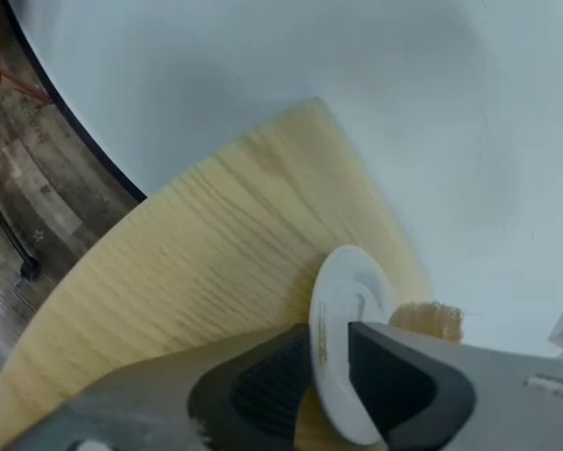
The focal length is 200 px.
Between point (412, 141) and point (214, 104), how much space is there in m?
0.378

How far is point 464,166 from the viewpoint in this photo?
0.936 ft

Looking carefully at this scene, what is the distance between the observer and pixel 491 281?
0.433 m

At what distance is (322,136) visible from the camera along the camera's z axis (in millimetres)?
241

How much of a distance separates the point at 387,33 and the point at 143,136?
22.01 inches

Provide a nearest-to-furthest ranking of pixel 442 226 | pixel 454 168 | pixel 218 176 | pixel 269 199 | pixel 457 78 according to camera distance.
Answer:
pixel 218 176
pixel 269 199
pixel 457 78
pixel 454 168
pixel 442 226

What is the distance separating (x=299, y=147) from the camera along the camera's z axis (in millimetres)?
187

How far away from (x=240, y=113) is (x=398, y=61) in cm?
28.9

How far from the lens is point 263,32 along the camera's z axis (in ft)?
0.859

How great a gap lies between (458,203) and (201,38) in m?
0.607

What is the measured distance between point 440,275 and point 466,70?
1.724 ft

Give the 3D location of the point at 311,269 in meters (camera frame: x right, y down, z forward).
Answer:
(0.021, 0.032, 0.146)

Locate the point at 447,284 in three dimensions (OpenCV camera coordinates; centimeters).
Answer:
(49.8, 18.9, 49.3)

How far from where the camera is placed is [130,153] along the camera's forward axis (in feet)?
1.653

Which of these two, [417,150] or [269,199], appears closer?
[269,199]

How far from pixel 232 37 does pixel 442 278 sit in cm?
77.2

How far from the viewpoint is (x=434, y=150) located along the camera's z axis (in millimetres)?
292

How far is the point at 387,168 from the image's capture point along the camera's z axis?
347 mm

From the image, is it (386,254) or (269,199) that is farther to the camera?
(386,254)

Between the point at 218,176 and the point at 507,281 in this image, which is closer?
the point at 218,176

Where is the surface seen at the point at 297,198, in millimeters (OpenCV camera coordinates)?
(12, -21, 157)

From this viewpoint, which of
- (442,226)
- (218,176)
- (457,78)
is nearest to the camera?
(218,176)

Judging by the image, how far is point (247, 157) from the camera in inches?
5.19
